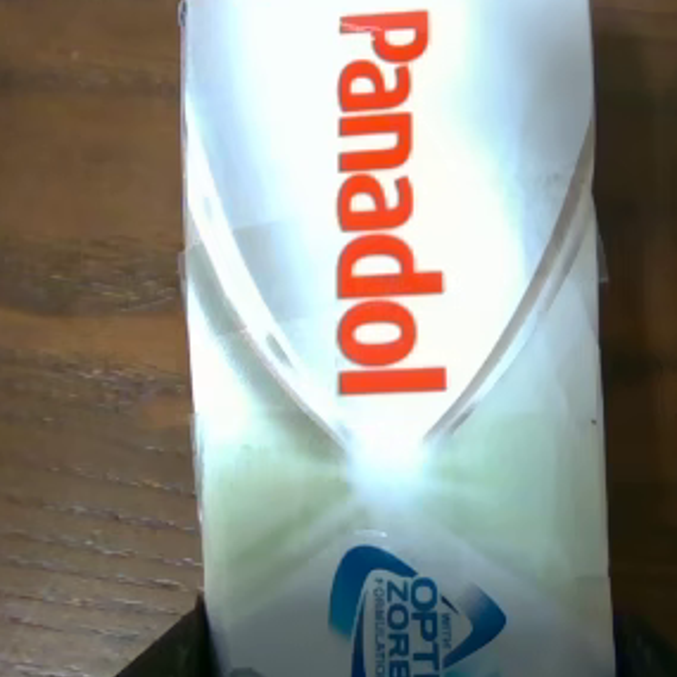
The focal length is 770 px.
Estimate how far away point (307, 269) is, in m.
0.087
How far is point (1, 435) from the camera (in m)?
0.114
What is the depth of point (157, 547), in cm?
11.1
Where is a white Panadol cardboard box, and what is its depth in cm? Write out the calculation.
Location: (393, 222)
Edge pixels: (196, 410), (599, 394)
Span in pixels = √((599 - 196)² + (410 - 394)²) = 403 px
Physical span ≈ 4.5 cm
Distance = focal length × physical span / span in pixels = 770 × 4.5 / 403 = 8.6 cm
